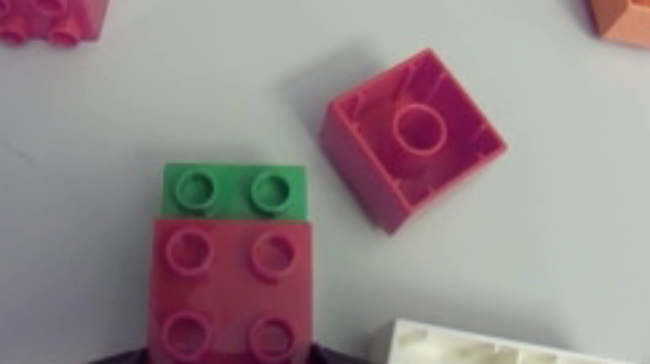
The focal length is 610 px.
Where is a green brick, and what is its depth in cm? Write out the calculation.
Position in the image: (209, 191)
Edge pixels: (164, 189), (303, 193)
Size in pixels = √((303 − 164)² + (193 − 189)²) = 139 px
Physical size ≈ 3.0 cm
Distance = focal length × physical size / size in pixels = 610 × 3.0 / 139 = 13.2 cm
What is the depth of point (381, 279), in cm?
14.6
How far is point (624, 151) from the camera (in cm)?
15.7
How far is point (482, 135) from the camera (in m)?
0.136
